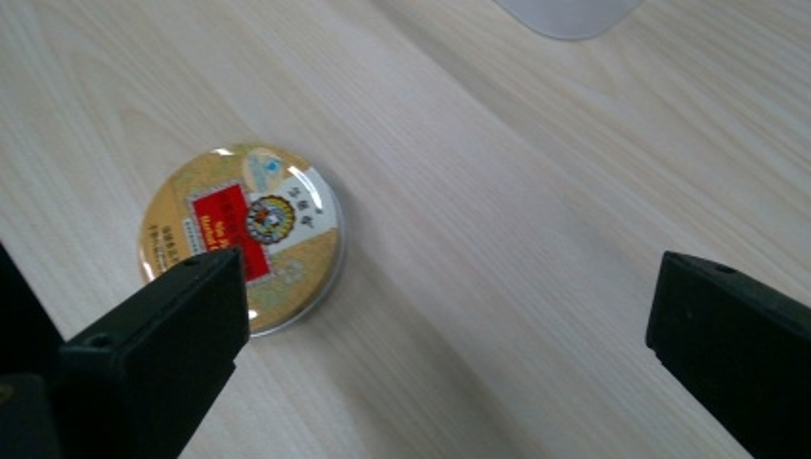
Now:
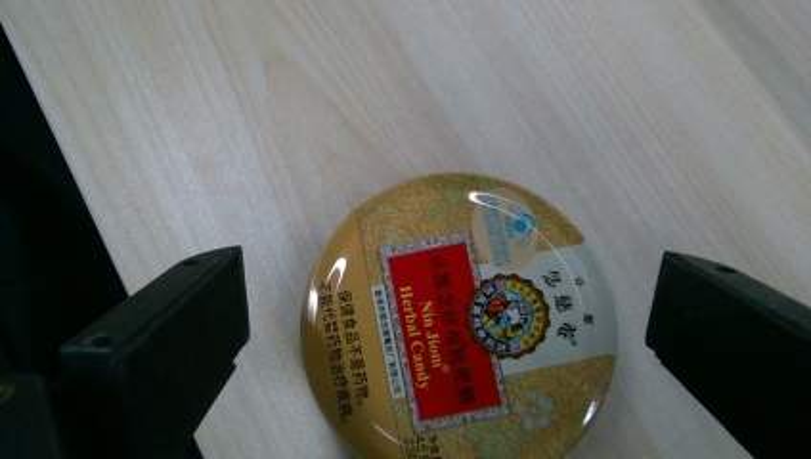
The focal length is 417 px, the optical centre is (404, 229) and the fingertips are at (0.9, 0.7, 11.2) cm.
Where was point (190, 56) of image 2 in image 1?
[66, 120]
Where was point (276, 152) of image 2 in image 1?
[133, 170]
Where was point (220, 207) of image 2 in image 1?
[94, 211]
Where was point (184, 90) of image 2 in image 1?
[64, 142]
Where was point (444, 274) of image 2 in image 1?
[228, 203]
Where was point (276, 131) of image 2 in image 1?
[132, 157]
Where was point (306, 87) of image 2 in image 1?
[151, 125]
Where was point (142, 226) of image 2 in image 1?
[37, 237]
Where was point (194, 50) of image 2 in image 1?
[69, 116]
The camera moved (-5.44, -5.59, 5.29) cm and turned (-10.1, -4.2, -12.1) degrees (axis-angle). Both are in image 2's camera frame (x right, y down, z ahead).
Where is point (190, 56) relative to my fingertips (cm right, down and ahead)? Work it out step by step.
Match in image 1: (66, 120)
Lens distortion: small
Without the rotation = (66, 120) rotated by (10.1, 4.2, 12.1) degrees = (128, -23)
Disparity in y = -23 - 56 = -79 px
Pixels from centre = -23 - 229 = -252 px
Depth = (focal length * move down - pixels from centre * move ahead) / disparity = (417 * (-5.59) - (-252) * 5.29) / (-79) = (-2331.03 - (-1333.08)) / (-79) = -997.95 / (-79) = 12.6 cm
Right of the camera = (x - centre x) * depth / focal length = (190 - 404) * 12.6 / 417 = -6.5 cm
Down from the camera = (y - centre y) * depth / focal length = (56 - 229) * 12.6 / 417 = -5.2 cm
From the fingertips = (right, down, depth) - fingertips = (-6.5, -5.2, 12.6) - (0.9, 0.7, 11.2) = (-7.4, -5.9, 1.4) cm
If I closed now, would that point be between the fingertips? no
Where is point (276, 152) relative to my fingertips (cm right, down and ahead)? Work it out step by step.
Match in image 1: (133, 170)
Lens distortion: small
Without the rotation = (133, 170) rotated by (10.1, 4.2, 12.1) degrees = (188, 43)
Disparity in y = 43 - 152 = -109 px
Pixels from centre = 43 - 229 = -186 px
Depth = (focal length * move down - pixels from centre * move ahead) / disparity = (417 * (-5.59) - (-186) * 5.29) / (-109) = (-2331.03 - (-983.94)) / (-109) = -1347.09 / (-109) = 12.4 cm
Right of the camera = (x - centre x) * depth / focal length = (276 - 404) * 12.4 / 417 = -3.8 cm
Down from the camera = (y - centre y) * depth / focal length = (152 - 229) * 12.4 / 417 = -2.3 cm
From the fingertips = (right, down, depth) - fingertips = (-3.8, -2.3, 12.4) - (0.9, 0.7, 11.2) = (-4.7, -3.0, 1.2) cm
If I closed now, would that point be between the fingertips? no
